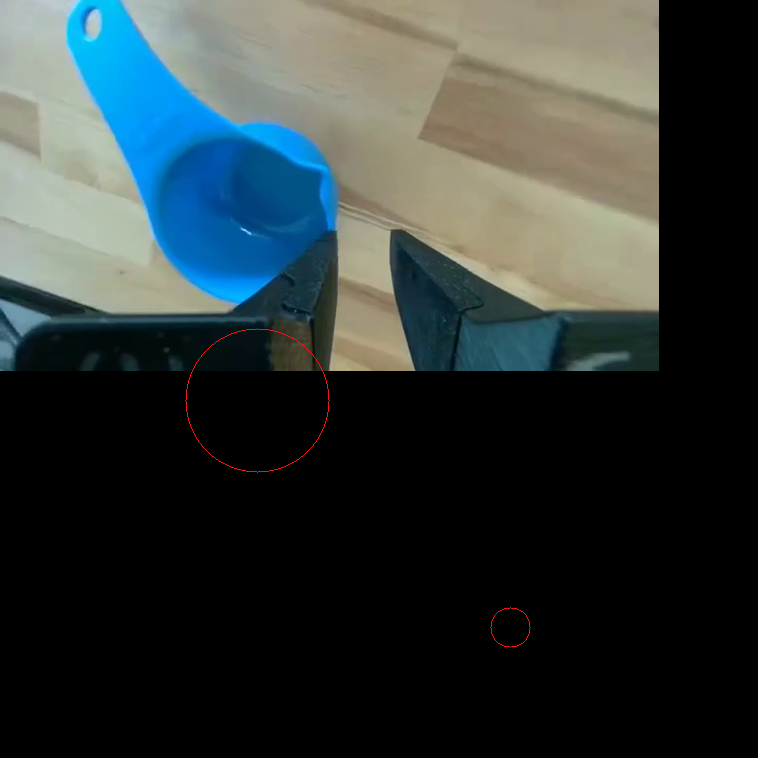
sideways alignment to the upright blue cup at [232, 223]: 0.064 m left
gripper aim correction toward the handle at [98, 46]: 0.098 m left, then 0.062 m up
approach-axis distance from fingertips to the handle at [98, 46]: 0.034 m
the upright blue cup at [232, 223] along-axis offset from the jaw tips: 0.056 m
